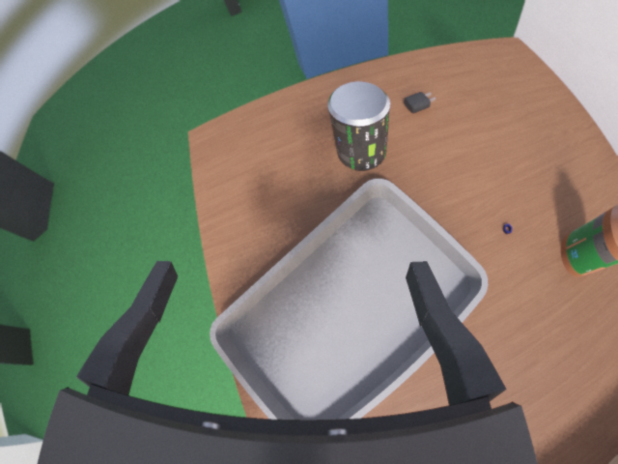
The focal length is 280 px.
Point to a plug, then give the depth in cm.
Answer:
[418, 101], 38.8 cm

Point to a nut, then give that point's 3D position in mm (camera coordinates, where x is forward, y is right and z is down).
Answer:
[510,229], at (317, 277, -3)

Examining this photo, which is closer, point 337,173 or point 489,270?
point 489,270

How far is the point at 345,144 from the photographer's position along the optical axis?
33.8 centimetres

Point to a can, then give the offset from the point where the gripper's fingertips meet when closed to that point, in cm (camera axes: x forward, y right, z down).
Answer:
[360,125], offset (16.8, 6.7, -13.6)

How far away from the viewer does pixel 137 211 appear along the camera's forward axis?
159.7 centimetres

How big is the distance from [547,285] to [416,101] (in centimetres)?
34.1

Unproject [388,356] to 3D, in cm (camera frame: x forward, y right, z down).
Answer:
(30.5, 9.6, 14.9)

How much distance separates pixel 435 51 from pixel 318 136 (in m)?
0.327

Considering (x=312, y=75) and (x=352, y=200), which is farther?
(x=312, y=75)

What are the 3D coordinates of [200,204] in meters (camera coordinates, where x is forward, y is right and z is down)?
(0.428, -0.176, -0.045)

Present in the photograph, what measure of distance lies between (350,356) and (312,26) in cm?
164.1

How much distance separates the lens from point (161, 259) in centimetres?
144.1

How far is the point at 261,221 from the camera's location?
15.59 inches

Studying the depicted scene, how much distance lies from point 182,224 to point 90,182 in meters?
1.253

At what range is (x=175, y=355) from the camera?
124.9 centimetres

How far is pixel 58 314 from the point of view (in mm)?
1508

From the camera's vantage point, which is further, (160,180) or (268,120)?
(160,180)

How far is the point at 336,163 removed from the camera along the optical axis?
1.320 feet

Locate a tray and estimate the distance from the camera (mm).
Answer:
[344,309], 333 mm

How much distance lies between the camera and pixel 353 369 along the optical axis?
1.008ft

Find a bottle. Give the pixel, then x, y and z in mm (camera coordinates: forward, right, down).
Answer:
(592, 245), at (221, 354, 16)
